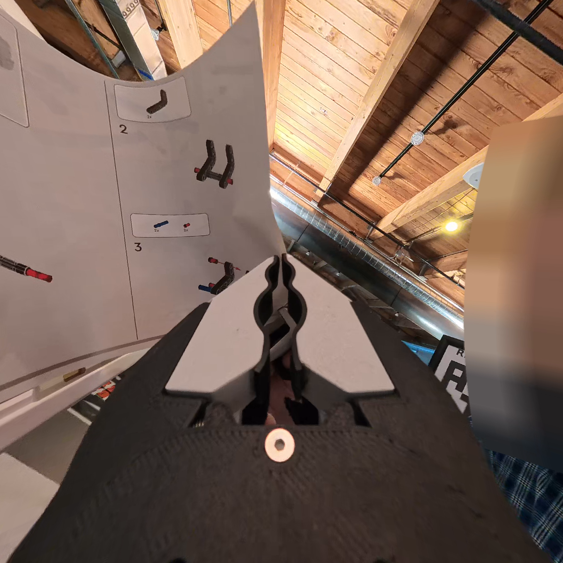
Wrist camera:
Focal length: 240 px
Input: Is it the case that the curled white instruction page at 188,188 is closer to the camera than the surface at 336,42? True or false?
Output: true
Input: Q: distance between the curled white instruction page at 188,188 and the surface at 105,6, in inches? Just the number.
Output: 160.1
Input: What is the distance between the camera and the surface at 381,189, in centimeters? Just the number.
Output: 365.8
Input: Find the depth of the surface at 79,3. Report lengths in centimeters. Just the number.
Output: 341.5
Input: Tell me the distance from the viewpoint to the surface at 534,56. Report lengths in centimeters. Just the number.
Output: 166.6
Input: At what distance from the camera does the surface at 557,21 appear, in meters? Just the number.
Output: 1.492
